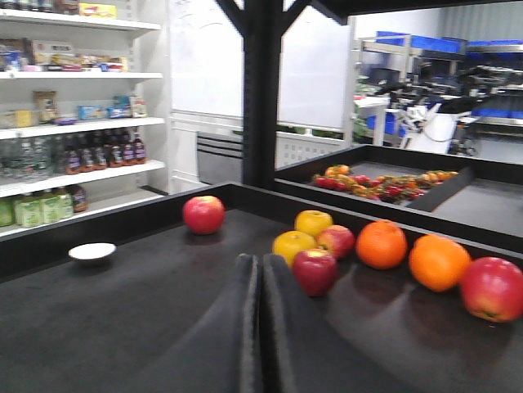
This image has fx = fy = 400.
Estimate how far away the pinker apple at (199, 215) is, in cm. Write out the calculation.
Physical size ≈ 9.1 cm
Edges: (183, 215), (224, 215)
Size in pixels = 224 - 183 = 41 px
Depth = focal length · physical size / size in pixels = 400 · 9.1 / 41 = 88.8 cm
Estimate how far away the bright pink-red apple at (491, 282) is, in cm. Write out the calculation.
Physical size ≈ 9.3 cm
Edges: (491, 257), (491, 320)
Size in pixels = 320 - 257 = 63 px
Depth = focal length · physical size / size in pixels = 400 · 9.3 / 63 = 59.0 cm
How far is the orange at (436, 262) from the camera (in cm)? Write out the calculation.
Physical size ≈ 9.1 cm
Edges: (422, 283), (451, 240)
Size in pixels = √((451 - 422)² + (283 - 240)²) = 52 px
Depth = focal length · physical size / size in pixels = 400 · 9.1 / 52 = 70.0 cm
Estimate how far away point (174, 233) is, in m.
0.934
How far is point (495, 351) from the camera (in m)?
0.561
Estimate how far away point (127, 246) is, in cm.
86.2
